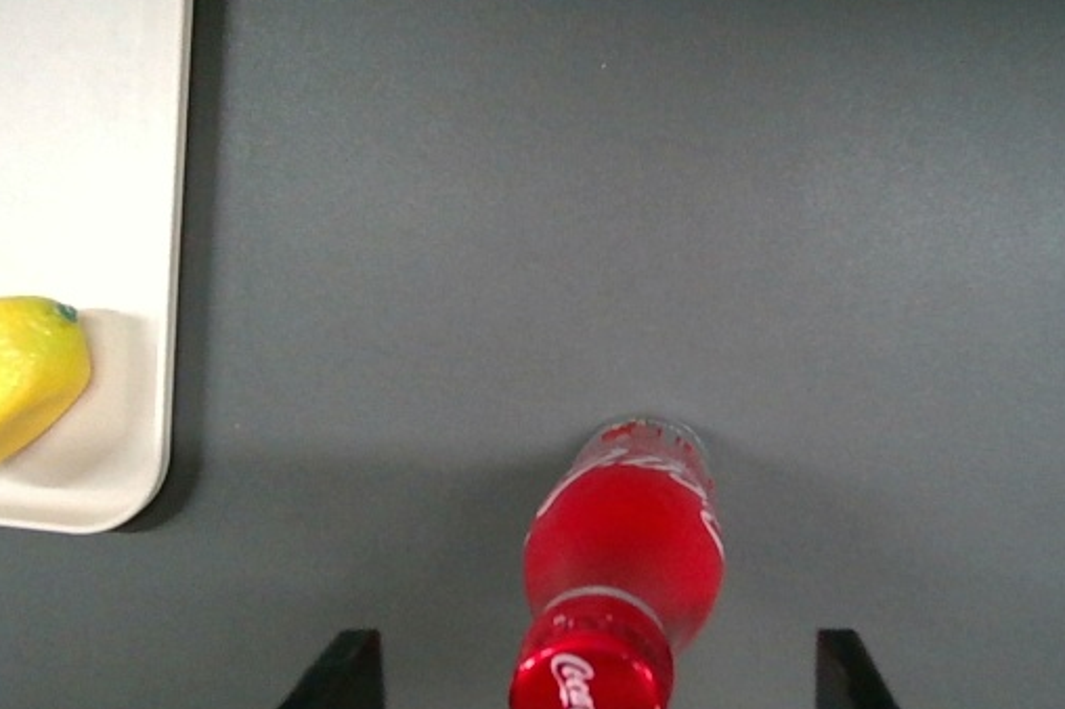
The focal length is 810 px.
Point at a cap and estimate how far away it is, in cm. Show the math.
Position in the image: (592, 686)
Edge pixels: (518, 666), (666, 708)
Size in pixels = sqrt((666 - 518)^2 + (708 - 666)^2) = 154 px
Actual size ≈ 2.5 cm
Distance = focal length * actual size / size in pixels = 810 * 2.5 / 154 = 13.1 cm
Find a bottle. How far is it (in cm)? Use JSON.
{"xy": [623, 550], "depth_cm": 17.5}
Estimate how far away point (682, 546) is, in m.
0.187
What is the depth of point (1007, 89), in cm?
30.0
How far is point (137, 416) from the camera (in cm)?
31.7
